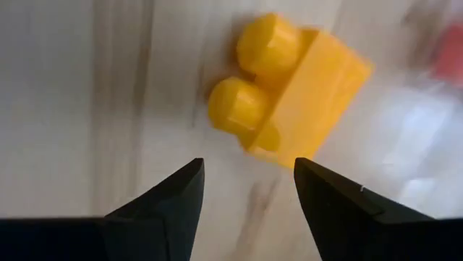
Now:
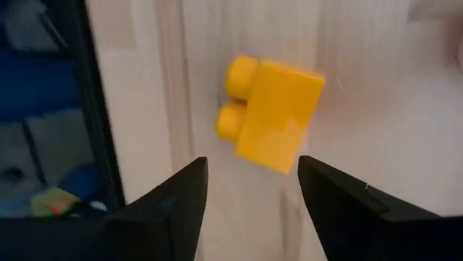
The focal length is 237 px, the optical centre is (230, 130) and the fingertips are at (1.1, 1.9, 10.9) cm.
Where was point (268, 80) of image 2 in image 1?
[321, 60]
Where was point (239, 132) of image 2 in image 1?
[261, 124]
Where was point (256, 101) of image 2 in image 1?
[298, 87]
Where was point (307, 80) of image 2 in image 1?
[361, 67]
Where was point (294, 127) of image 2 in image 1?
[326, 122]
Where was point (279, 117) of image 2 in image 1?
[316, 110]
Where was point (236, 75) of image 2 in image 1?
[276, 44]
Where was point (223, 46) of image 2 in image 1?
out of view
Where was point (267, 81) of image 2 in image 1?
[320, 61]
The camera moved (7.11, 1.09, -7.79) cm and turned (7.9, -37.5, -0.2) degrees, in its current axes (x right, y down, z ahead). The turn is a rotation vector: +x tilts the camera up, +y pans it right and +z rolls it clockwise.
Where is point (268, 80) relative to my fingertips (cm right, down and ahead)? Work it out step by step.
Match in image 1: (321, 60)
Lens distortion: small
Corrected for the turn = (321, 60) rotated by (-7.9, 37.5, 0.2) degrees = (602, 58)
Disparity in x = 602 − 268 = 334 px
Pixels from centre = 602 − 230 = 372 px
Depth = (focal length × move right − pixels from centre × move ahead) / disparity = (237 × 7.11 − 372 × (-7.79)) / 334 = (1685.07 − (-2897.88)) / 334 = 4582.95 / 334 = 13.7 cm
Right of the camera = (x − centre x) × depth / focal length = (268 − 230) × 13.7 / 237 = 2.2 cm
Down from the camera = (y − centre y) × depth / focal length = (80 − 130) × 13.7 / 237 = -2.9 cm
From the fingertips = (right, down, depth) − fingertips = (2.2, -2.9, 13.7) − (1.1, 1.9, 10.9) = (1.1, -4.8, 2.8) cm
Between the fingers? no
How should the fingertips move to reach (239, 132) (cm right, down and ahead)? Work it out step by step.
Match in image 1: (261, 124)
Lens distortion: small
Corrected for the turn = (261, 124) rotated by (-7.9, 37.5, 0.2) degrees = (468, 163)
Disparity in x = 468 − 239 = 229 px
Pixels from centre = 468 − 230 = 238 px
Depth = (focal length × move right − pixels from centre × move ahead) / disparity = (237 × 7.11 − 238 × (-7.79)) / 229 = (1685.07 − (-1854.02)) / 229 = 3539.09 / 229 = 15.5 cm
Right of the camera = (x − centre x) × depth / focal length = (239 − 230) × 15.5 / 237 = 0.6 cm
Down from the camera = (y − centre y) × depth / focal length = (132 − 130) × 15.5 / 237 = 0.1 cm
From the fingertips = (right, down, depth) − fingertips = (0.6, 0.1, 15.5) − (1.1, 1.9, 10.9) = (-0.5, -1.8, 4.6) cm
Between the fingers? no
